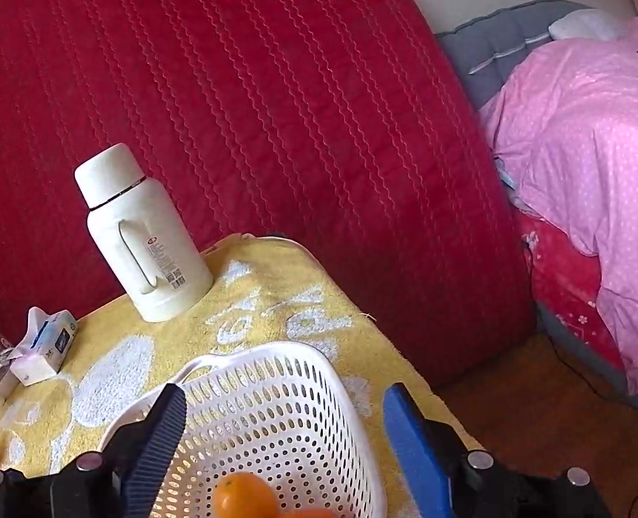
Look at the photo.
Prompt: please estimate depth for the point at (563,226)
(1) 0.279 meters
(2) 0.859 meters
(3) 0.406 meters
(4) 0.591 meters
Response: (2) 0.859 meters

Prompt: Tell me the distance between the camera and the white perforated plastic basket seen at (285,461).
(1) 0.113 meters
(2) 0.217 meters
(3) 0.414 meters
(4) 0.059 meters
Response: (2) 0.217 meters

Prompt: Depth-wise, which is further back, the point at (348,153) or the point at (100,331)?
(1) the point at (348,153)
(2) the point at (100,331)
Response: (1) the point at (348,153)

